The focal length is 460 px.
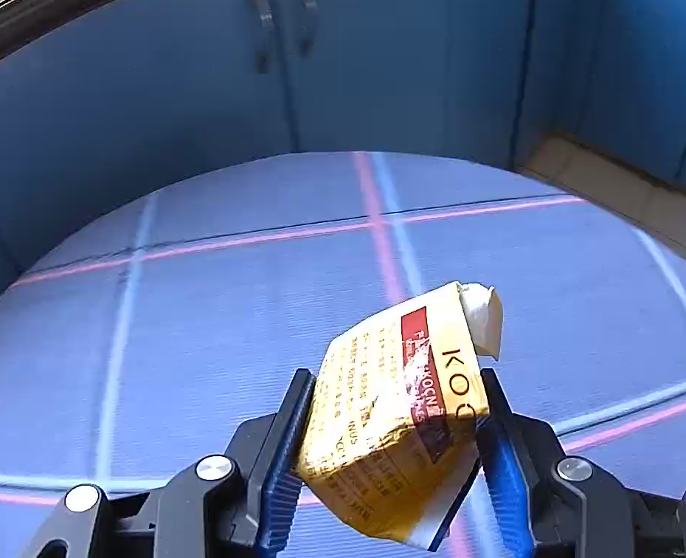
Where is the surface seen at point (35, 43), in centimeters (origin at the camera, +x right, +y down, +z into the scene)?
(-26.9, -19.6, 28.3)

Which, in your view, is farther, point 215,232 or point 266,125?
point 266,125

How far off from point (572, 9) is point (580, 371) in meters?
1.304

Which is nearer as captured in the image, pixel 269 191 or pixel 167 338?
pixel 167 338

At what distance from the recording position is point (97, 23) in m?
0.318

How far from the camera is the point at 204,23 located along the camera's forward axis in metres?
0.398

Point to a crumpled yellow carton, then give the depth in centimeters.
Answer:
(396, 415), 8.5 centimeters

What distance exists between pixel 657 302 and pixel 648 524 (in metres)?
0.209

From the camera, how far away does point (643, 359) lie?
0.649 feet

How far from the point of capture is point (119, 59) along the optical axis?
13.91 inches

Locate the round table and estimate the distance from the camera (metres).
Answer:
(175,334), 0.241 metres

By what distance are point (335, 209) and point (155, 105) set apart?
255 mm

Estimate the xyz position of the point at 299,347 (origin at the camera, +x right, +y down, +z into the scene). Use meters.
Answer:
(-0.022, 0.034, 0.229)

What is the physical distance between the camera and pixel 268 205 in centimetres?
30.4

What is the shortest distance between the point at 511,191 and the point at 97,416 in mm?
292

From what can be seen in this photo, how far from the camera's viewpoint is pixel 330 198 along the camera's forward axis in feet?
0.991

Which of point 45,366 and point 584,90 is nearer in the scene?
point 45,366

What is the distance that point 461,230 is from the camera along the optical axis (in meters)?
0.272

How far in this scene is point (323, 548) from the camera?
0.530 ft
